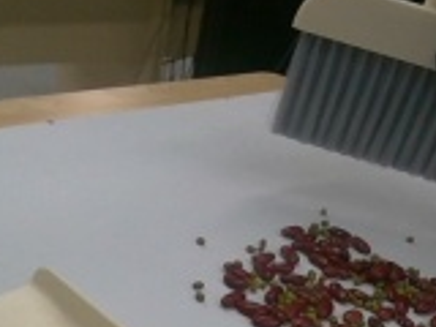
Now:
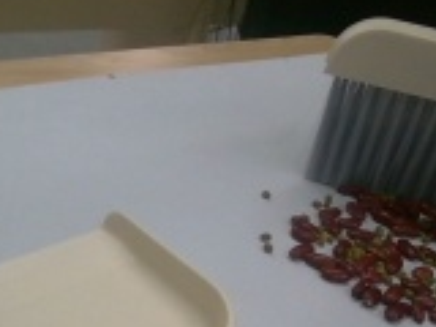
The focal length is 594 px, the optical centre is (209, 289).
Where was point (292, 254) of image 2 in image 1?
[224, 303]
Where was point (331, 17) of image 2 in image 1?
[278, 54]
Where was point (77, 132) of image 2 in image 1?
[11, 182]
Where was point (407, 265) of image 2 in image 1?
[338, 309]
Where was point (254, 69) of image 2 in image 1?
[196, 111]
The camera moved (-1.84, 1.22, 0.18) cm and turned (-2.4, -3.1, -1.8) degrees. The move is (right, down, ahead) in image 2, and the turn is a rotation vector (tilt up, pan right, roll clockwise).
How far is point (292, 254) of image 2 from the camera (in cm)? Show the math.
Match in image 1: (224, 303)
Lens distortion: small
Without the rotation = (224, 303) rotated by (2.4, 3.1, 1.8) degrees = (256, 279)
Parallax in x = 256 - 292 = -36 px
Pixels from centre = 256 - 209 = 47 px
Depth = (focal length * move right - pixels from centre * move ahead) / parallax = (594 * (-1.84) - 47 * 0.18) / (-36) = (-1092.96 - 8.46) / (-36) = -1101.42 / (-36) = 30.6 cm
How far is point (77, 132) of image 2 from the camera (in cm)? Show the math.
Match in image 1: (11, 182)
Lens distortion: small
Without the rotation = (11, 182) rotated by (2.4, 3.1, 1.8) degrees = (48, 152)
Parallax in x = 48 - 77 = -29 px
Pixels from centre = 48 - 209 = -161 px
Depth = (focal length * move right - pixels from centre * move ahead) / parallax = (594 * (-1.84) - (-161) * 0.18) / (-29) = (-1092.96 - (-28.98)) / (-29) = -1063.98 / (-29) = 36.7 cm
